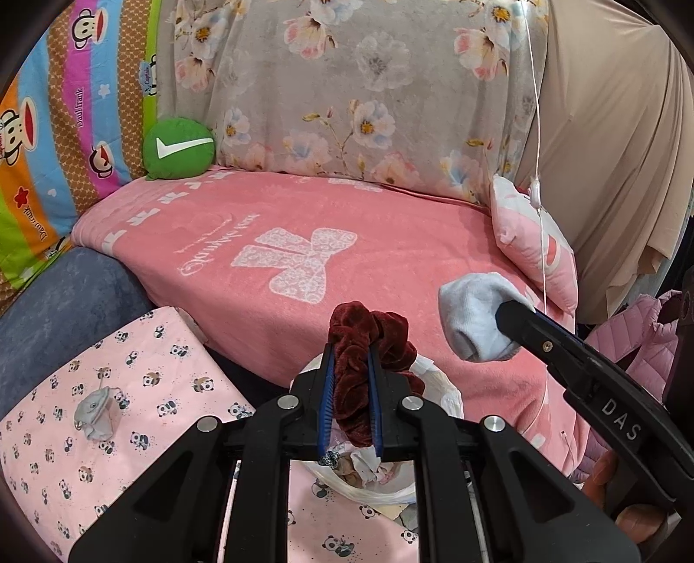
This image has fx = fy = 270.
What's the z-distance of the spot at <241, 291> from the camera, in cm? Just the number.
46
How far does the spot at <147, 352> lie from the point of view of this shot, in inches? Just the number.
14
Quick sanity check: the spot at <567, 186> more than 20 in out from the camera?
Yes.
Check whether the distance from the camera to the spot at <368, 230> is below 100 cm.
Yes.
